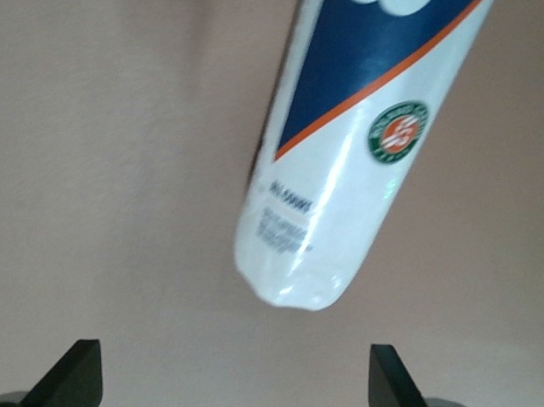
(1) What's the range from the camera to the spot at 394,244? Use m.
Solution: Approximately 0.326 metres.
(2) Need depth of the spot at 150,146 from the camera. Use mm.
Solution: 260 millimetres, roughly.
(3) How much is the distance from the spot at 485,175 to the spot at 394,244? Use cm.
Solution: That's roughly 7.6 centimetres.
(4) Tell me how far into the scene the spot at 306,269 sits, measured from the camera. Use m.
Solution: Somewhere near 0.231 metres.
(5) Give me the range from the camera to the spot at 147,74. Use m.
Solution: That's 0.236 metres.
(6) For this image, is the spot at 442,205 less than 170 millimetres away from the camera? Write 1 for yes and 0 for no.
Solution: 0
